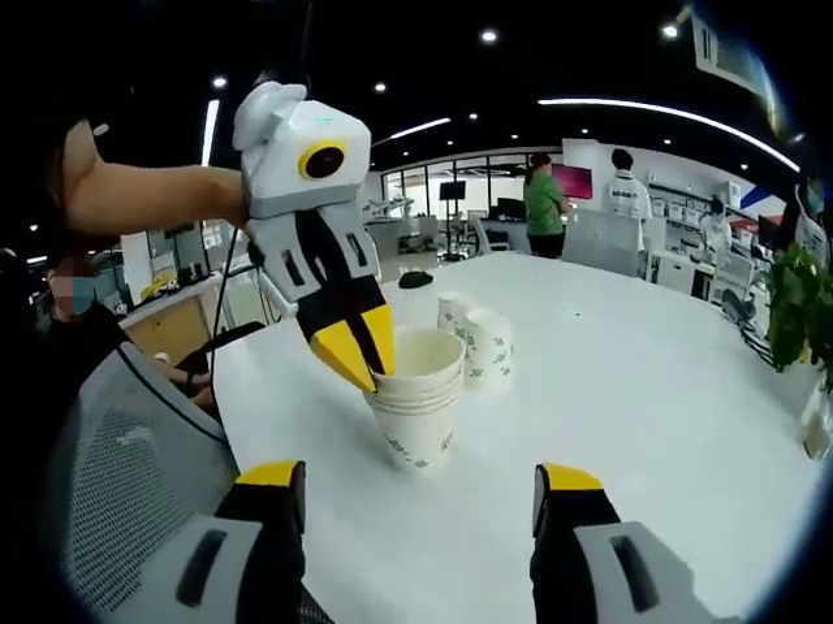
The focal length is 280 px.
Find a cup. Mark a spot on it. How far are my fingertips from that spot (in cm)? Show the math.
Where the fingertips would meet: at (439, 445), depth ≈ 12.8 cm
Cup: at (490, 347), depth ≈ 29.0 cm
Forward = object depth - fingertip depth = 29.0 - 12.8 = 16.2 cm
Right of the fingertips ≈ 6.8 cm
Down from the fingertips ≈ -4.0 cm
Straight-line distance = √(forward² + right² + down²) = √(16.2² + 6.8² + (-4.0)²) = 18.0 cm
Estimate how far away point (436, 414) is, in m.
0.176
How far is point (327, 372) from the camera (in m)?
0.373
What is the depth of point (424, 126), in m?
3.460
